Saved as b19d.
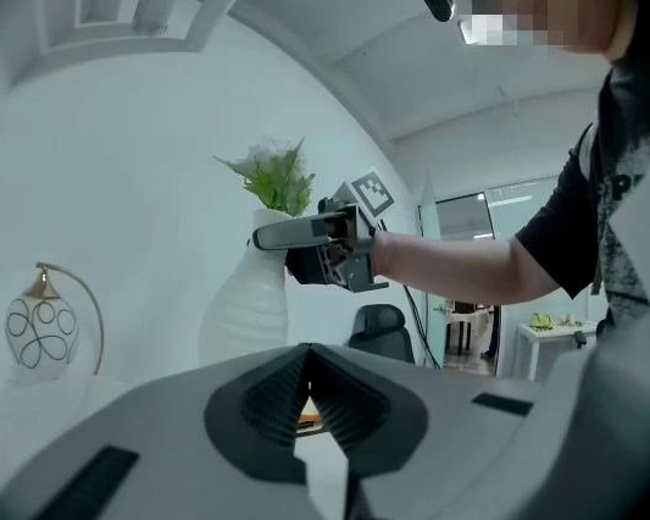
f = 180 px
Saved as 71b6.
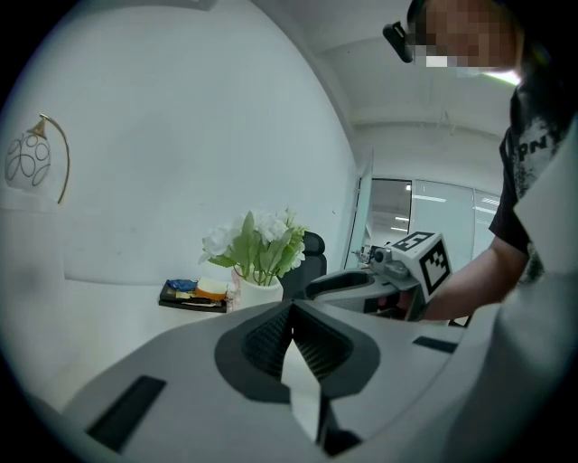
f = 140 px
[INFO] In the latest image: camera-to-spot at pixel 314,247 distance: 100.9 cm
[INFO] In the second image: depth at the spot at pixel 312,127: 102.9 cm
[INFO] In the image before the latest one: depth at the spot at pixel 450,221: 302.6 cm
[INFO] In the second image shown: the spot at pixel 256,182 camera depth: 67.9 cm
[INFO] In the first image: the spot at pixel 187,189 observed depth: 44.3 cm
